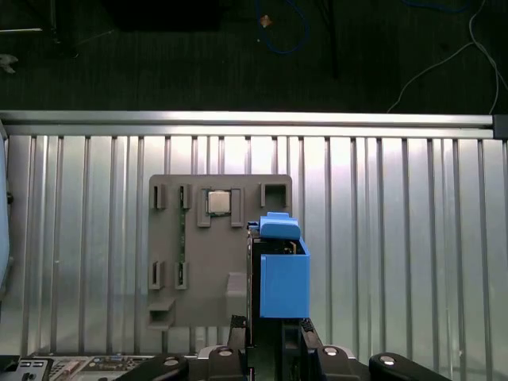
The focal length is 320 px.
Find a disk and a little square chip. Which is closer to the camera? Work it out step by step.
Disk: at (283, 274), depth ~ 12.4 cm
Little square chip: at (220, 202), depth ~ 44.1 cm
Comparison: 12.4 < 44.1
Closer to the camera: disk
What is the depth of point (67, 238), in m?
0.449
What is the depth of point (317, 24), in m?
1.304
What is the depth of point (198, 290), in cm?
44.4
